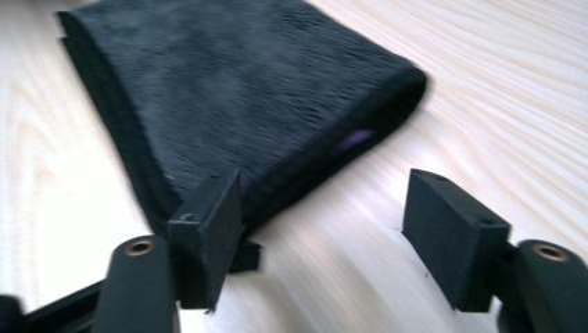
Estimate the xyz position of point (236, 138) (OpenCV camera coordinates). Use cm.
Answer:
(-2.7, -1.3, 14.4)

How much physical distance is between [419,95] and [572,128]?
3.50 inches

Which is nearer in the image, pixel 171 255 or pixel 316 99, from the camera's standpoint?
pixel 171 255

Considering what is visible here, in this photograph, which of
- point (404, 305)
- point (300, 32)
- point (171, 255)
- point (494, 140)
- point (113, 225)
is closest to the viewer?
point (171, 255)

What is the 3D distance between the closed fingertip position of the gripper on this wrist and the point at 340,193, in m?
0.039

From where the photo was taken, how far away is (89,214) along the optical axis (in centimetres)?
14.4

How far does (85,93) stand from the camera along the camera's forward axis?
7.60 inches

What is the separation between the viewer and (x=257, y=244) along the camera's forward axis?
5.04 inches

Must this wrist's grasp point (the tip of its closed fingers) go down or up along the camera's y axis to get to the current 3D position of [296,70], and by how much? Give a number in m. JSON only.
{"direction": "up", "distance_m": 0.060}

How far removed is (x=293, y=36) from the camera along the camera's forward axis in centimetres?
18.3

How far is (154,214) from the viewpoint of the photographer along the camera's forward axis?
0.121 m

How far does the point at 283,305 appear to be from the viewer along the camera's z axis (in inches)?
4.72

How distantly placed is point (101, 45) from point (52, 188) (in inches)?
3.71

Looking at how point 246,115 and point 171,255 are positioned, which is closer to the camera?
point 171,255

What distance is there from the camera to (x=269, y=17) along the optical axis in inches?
7.77

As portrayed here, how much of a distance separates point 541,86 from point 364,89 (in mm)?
126

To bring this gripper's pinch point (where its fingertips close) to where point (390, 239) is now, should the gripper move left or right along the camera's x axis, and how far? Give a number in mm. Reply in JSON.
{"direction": "right", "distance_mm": 34}

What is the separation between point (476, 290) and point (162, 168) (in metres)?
0.125

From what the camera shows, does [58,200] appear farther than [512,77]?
No

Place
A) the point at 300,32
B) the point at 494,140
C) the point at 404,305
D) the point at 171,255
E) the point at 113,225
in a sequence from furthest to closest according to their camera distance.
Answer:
the point at 300,32 > the point at 494,140 > the point at 113,225 > the point at 404,305 > the point at 171,255

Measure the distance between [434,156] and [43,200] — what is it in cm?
20.1

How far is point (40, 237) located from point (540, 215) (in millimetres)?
231

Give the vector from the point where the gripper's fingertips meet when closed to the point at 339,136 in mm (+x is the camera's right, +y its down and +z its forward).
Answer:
(13, -20, 29)

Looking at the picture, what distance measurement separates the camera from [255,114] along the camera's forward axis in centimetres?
15.1

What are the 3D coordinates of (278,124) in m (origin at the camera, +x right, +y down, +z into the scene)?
(-0.007, -0.020, 0.146)

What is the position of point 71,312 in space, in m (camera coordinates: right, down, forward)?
(-0.045, 0.030, 0.061)

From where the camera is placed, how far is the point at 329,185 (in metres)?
0.151
